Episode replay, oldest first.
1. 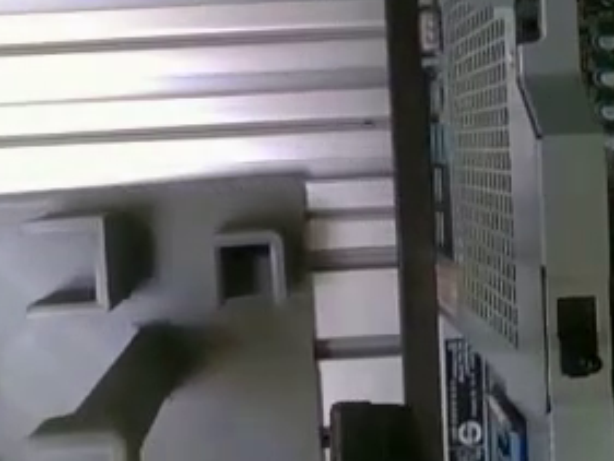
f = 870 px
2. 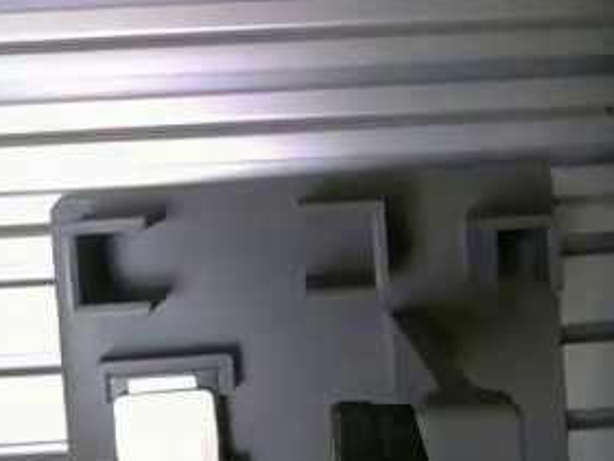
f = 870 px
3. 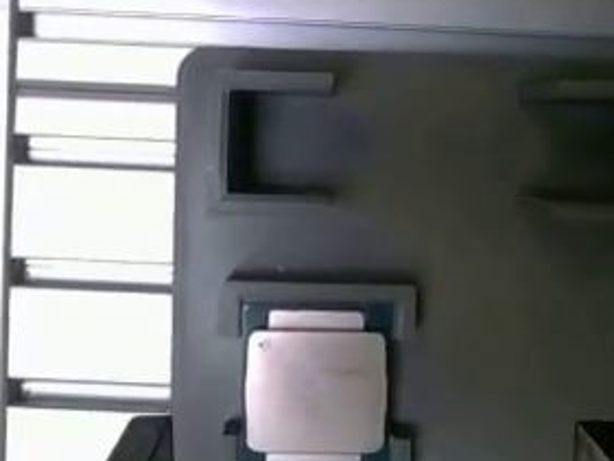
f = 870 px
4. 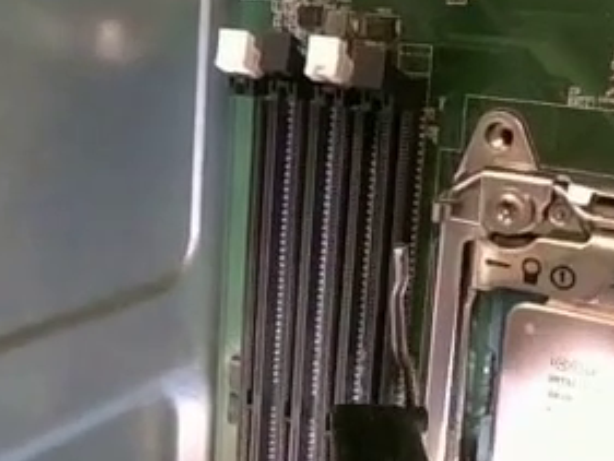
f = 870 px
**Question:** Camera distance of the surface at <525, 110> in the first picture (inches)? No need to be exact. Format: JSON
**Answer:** {"answer_in": 8}

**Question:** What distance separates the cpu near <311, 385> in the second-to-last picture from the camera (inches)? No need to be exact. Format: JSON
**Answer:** {"answer_in": 10}

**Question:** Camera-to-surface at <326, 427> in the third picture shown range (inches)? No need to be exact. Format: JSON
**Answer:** {"answer_in": 10}

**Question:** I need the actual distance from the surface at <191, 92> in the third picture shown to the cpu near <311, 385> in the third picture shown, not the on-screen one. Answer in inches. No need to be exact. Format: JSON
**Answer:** {"answer_in": 4}

